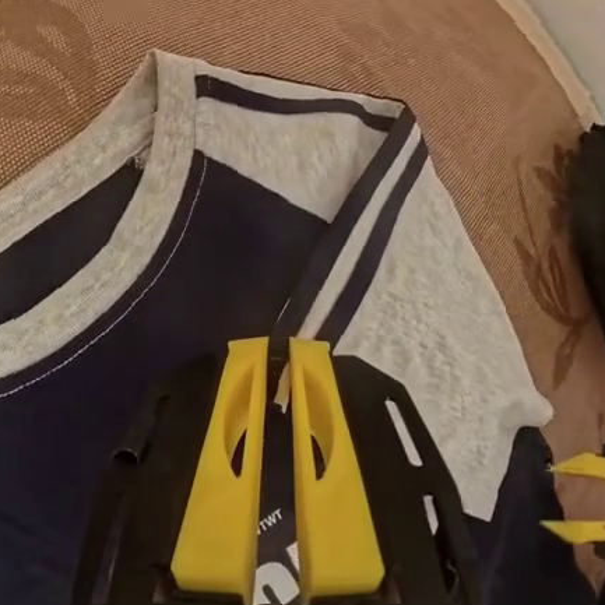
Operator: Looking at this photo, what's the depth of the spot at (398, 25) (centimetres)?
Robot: 33.4 centimetres
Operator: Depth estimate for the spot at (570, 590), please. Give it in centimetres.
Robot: 29.3 centimetres
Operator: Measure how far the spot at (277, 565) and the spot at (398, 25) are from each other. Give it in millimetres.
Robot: 455 millimetres
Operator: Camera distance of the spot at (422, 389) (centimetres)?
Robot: 23.9 centimetres
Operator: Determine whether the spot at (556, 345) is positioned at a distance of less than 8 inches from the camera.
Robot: no
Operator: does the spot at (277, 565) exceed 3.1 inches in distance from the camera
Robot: yes
